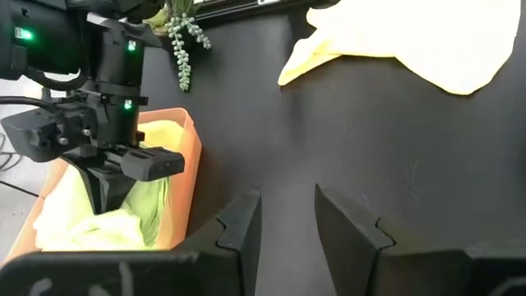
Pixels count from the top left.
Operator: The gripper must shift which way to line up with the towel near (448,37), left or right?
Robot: right
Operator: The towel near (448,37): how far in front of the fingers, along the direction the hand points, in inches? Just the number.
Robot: 12.5
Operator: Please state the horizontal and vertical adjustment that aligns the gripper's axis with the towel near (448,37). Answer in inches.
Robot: right 10.0, up 3.2
